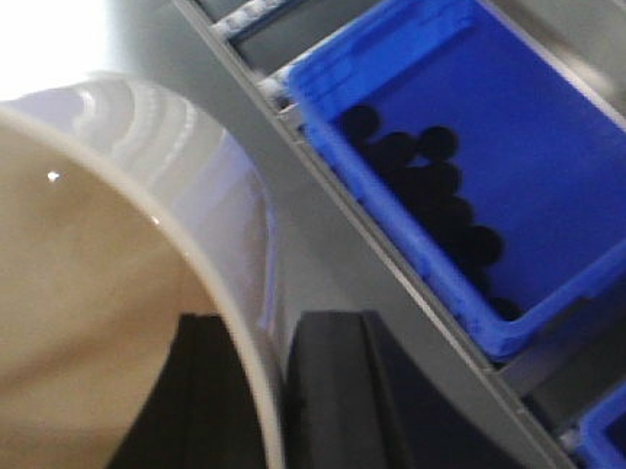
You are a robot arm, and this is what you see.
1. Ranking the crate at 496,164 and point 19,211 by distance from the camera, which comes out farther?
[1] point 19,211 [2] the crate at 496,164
[2]
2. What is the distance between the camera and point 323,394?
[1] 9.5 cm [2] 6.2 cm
[1]
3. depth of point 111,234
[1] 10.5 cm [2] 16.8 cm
[2]
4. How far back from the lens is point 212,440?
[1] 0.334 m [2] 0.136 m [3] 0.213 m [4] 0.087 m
[4]
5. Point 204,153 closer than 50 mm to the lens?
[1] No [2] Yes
[1]
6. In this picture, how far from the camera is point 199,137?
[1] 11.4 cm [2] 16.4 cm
[1]
